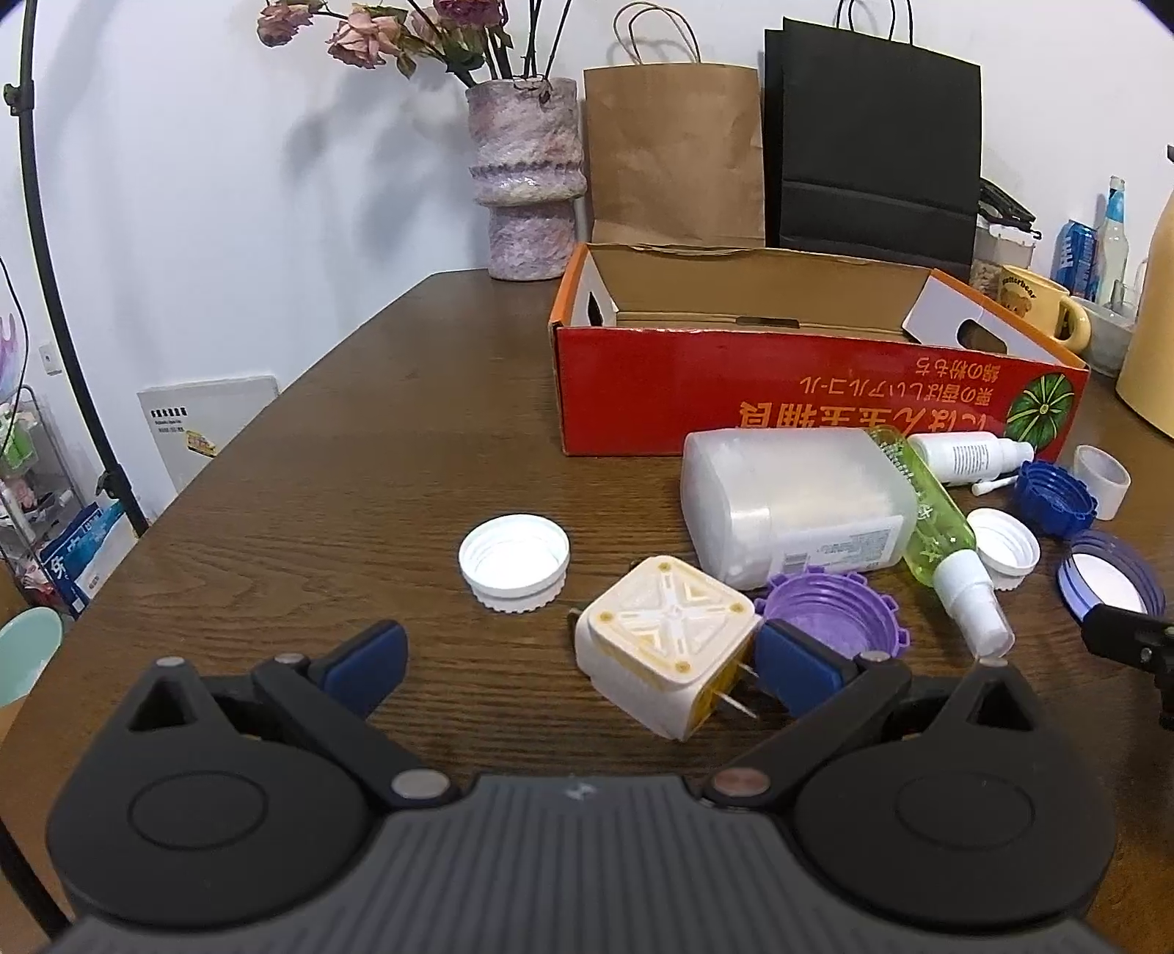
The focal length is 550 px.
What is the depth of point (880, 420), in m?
0.26
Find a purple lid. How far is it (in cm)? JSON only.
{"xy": [833, 613], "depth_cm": 17.0}
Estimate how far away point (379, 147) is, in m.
0.61
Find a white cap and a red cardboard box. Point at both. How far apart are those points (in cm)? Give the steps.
White cap: at (513, 561), depth ≈ 20.0 cm
Red cardboard box: at (807, 396), depth ≈ 25.2 cm
Offset across the image ≈ 15.4 cm
Depth offset = 25.2 - 20.0 = 5.2 cm
Distance = √(offset across the image² + depth offset²) = √(15.4² + 5.2²) = 16.3 cm
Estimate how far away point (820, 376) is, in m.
0.24
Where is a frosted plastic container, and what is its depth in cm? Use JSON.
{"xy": [795, 500], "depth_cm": 18.5}
